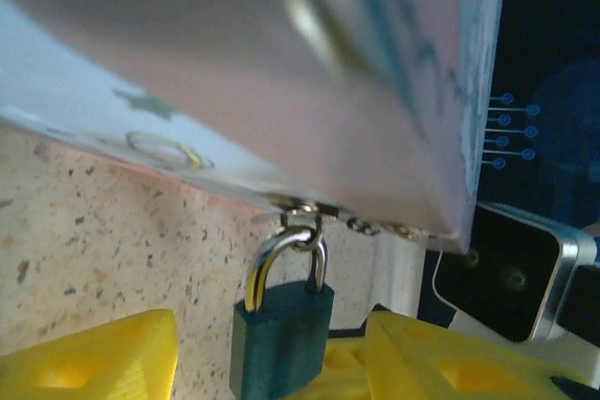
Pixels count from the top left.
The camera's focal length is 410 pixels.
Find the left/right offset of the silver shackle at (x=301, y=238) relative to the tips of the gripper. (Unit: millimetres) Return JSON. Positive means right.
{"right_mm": 6}
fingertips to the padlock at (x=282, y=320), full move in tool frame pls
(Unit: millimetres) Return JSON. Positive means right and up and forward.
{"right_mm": 3, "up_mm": 5, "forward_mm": -2}
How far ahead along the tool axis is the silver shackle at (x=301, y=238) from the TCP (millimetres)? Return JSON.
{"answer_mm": 6}
